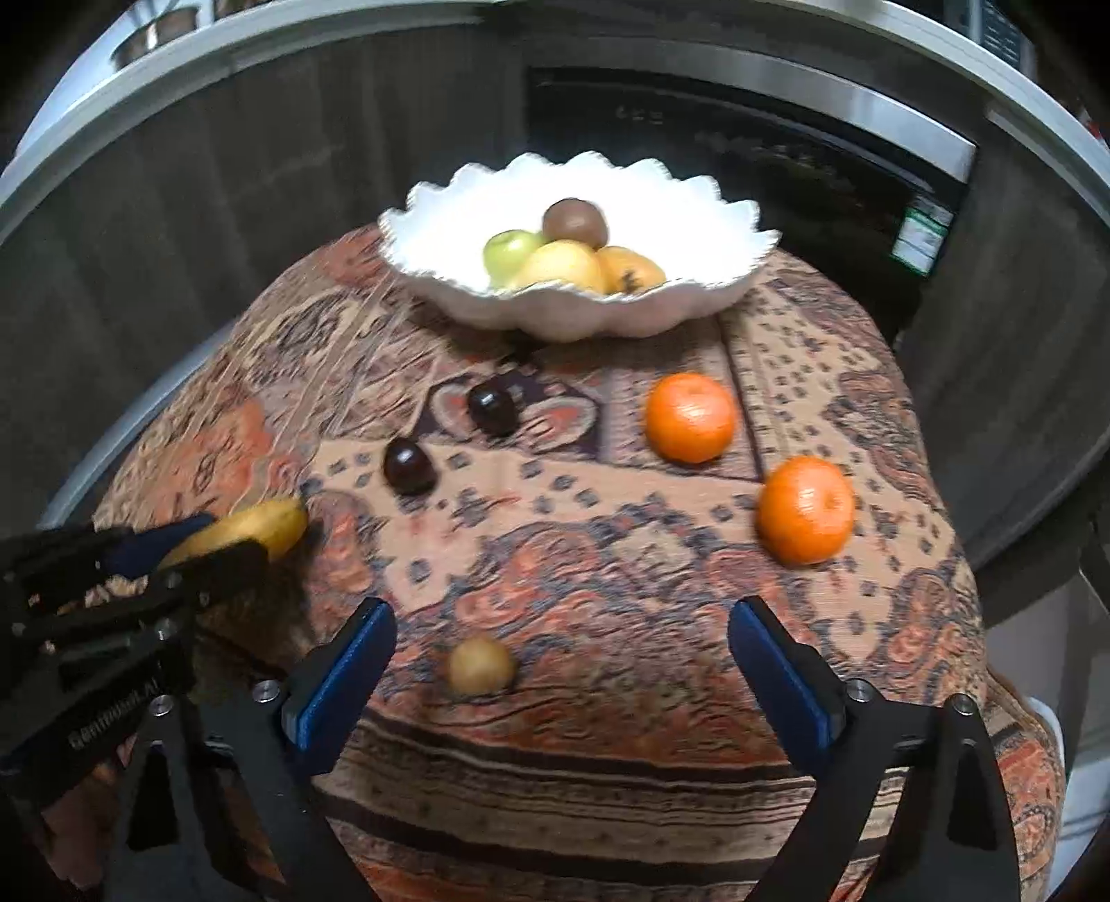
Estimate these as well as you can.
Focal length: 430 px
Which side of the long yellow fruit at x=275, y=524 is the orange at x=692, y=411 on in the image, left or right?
right
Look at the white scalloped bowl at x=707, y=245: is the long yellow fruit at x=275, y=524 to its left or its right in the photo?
left
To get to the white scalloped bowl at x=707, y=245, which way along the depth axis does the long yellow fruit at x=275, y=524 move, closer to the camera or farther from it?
farther
